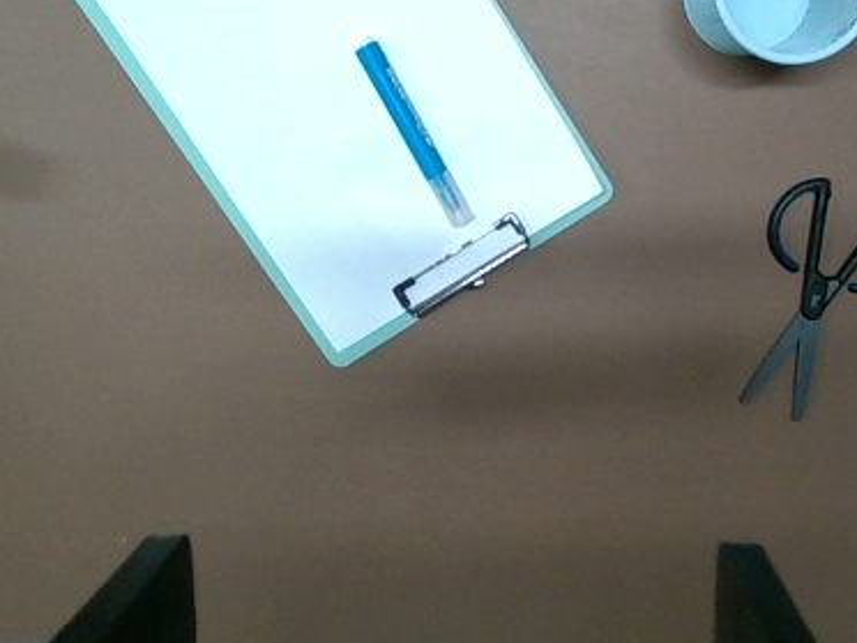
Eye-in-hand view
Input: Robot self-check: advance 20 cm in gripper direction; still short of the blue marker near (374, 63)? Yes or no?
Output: Yes
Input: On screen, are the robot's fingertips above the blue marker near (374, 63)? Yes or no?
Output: No.
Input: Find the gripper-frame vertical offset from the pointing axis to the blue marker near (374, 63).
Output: In the gripper frame, the vertical correction needed to align with the blue marker near (374, 63) is 4.9 in up.
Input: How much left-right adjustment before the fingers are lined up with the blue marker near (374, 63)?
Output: The arm's lateral step to align the jaws with the blue marker near (374, 63) is 3.0 in to the left.
